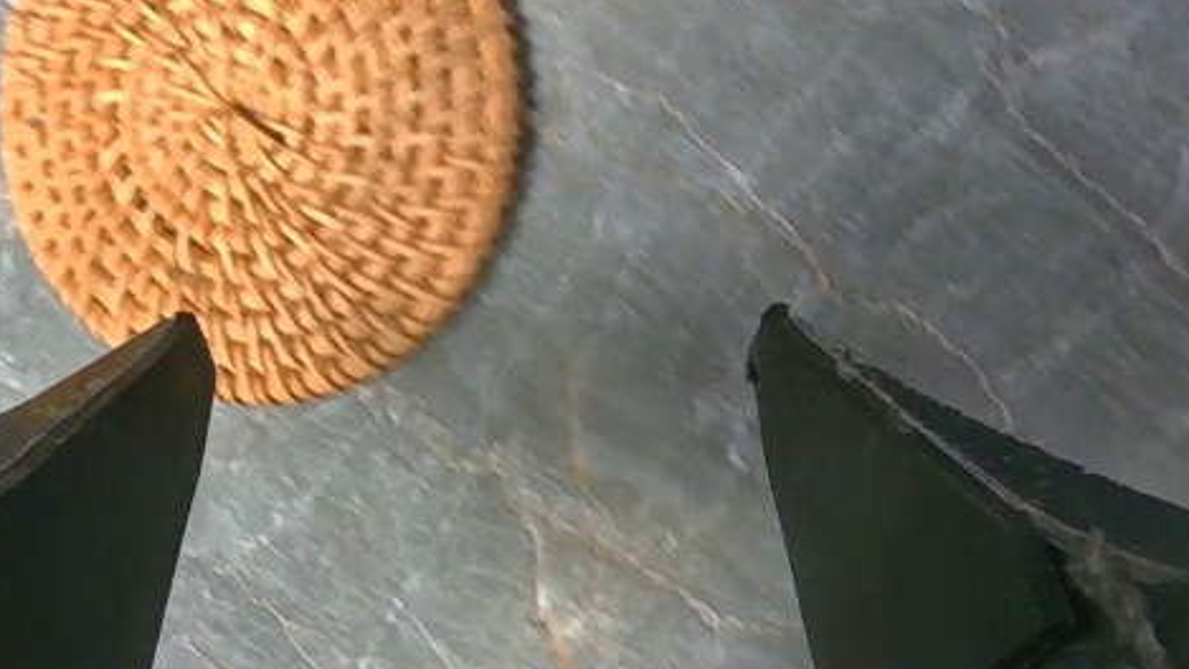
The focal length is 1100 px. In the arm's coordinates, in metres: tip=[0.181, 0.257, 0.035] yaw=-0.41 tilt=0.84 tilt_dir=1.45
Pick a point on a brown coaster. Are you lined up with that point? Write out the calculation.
Brown coaster: at (262, 62)
Going straight down, the gripper lands at: (536, 305)
Error right in the picture ≈ -0.045 m
Error up in the picture ≈ 0.039 m
Picture right, in the arm's axes = (cos(yaw), sin(yaw)) = (cos(-0.41), sin(-0.41)) = (0.917, -0.399)
Picture up, in the arm's axes = (-sin(yaw), cos(yaw)) = (0.399, 0.917)
Move = error right × picture right + error up × picture up = -0.045 × (0.917, -0.399) + 0.039 × (0.399, 0.917) = (-0.026, 0.054) m
Goal = tip + move = (0.181, 0.257) + (-0.026, 0.054) = (0.155, 0.311) m
Distance to move = √((-0.026)² + 0.054²) = 0.060 m
Lined up (within 0.02 m)? 0.060 ≥ 0.02, so no
